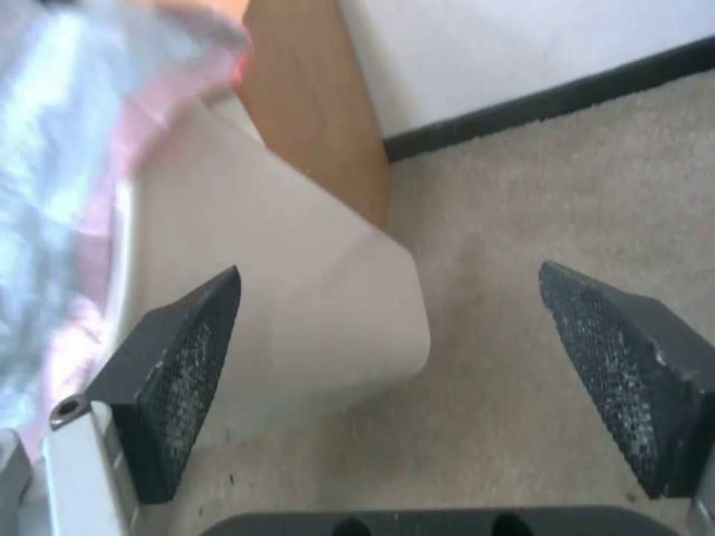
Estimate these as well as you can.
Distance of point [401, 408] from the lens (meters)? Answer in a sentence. In this image, the depth of point [401, 408] is roughly 0.595 m.
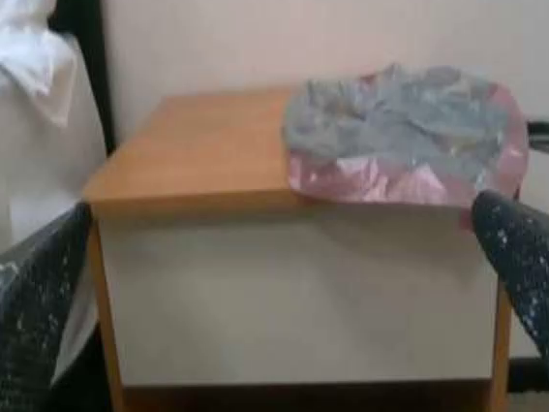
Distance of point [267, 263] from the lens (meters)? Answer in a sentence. In this image, the depth of point [267, 263] is roughly 0.449 m.
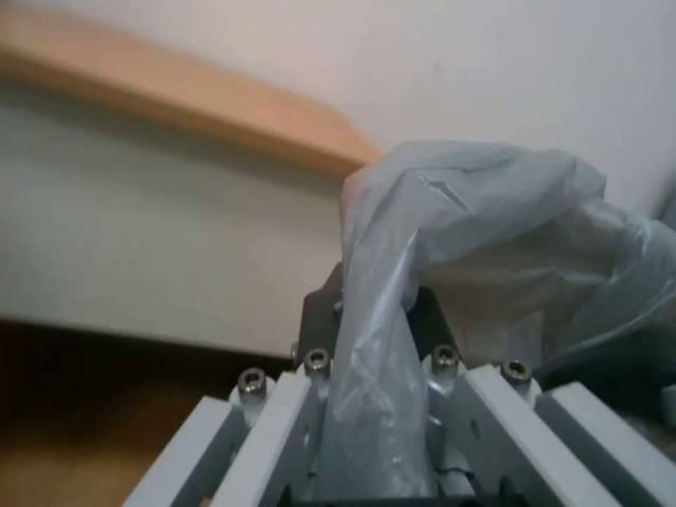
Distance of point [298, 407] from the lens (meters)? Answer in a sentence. In this image, the depth of point [298, 407] is roughly 0.085 m.
